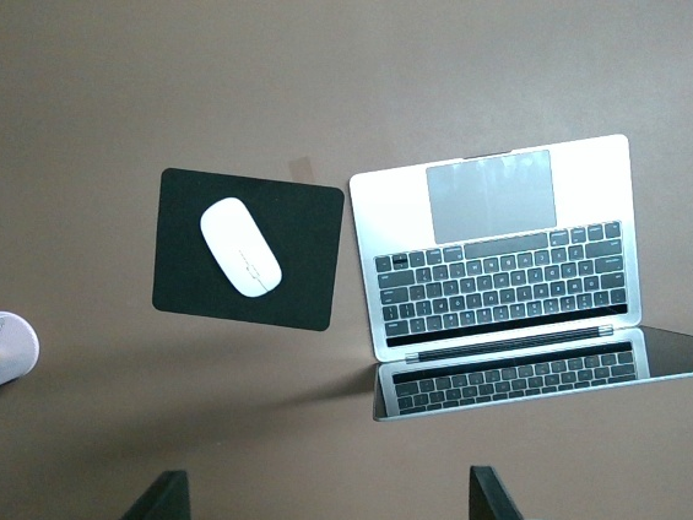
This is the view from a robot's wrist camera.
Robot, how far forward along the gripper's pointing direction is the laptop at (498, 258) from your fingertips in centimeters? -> about 36.9 cm
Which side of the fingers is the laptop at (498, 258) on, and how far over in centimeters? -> right by 16.1 cm
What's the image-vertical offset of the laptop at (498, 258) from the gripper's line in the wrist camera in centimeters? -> up by 7.6 cm
